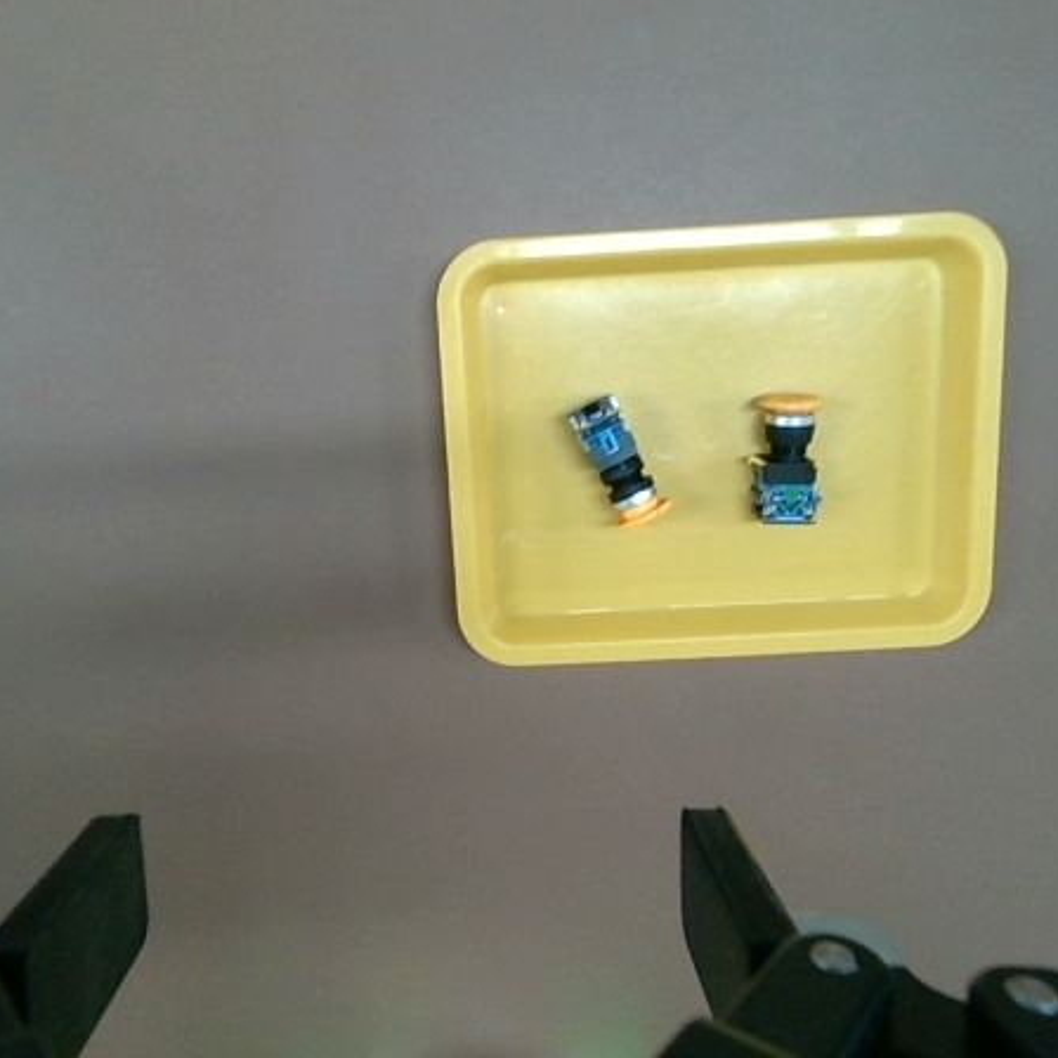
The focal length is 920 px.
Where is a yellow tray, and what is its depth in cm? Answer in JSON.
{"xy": [874, 315], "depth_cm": 56.0}
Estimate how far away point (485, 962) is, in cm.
65.7
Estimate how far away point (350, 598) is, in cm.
60.7
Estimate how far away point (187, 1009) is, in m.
0.67
